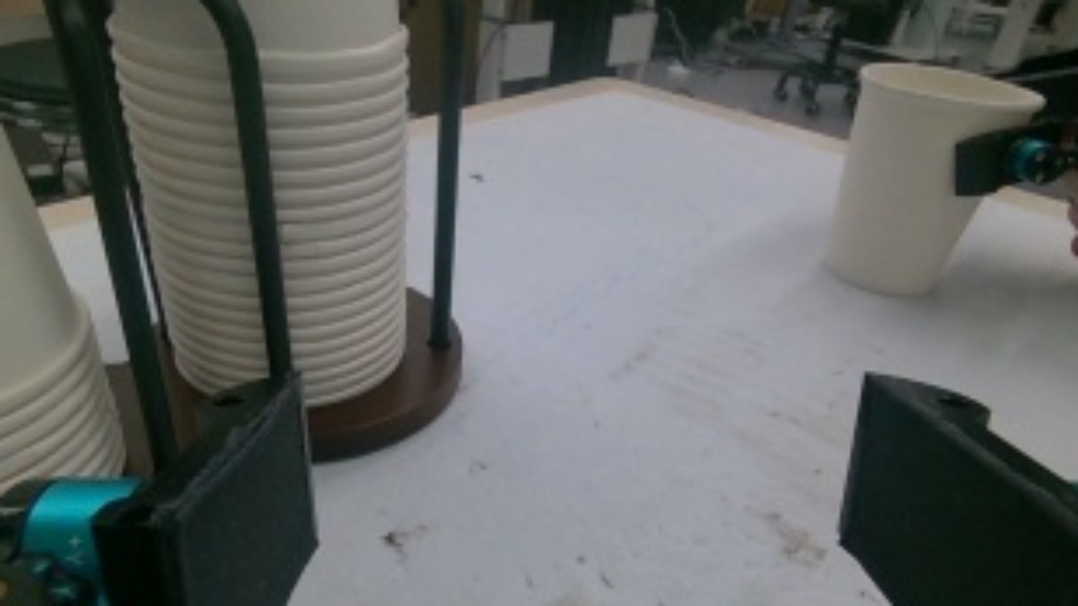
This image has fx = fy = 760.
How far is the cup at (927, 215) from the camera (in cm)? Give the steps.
True span ≈ 10.5 cm
Edges: (913, 295), (953, 71)
Span in the image = √((953 - 913)² + (295 - 71)²) = 228 px
Distance = focal length · true span / span in the image = 760 · 10.5 / 228 = 35.0 cm
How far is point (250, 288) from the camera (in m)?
0.21
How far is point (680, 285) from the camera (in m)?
0.35
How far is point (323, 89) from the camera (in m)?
0.18
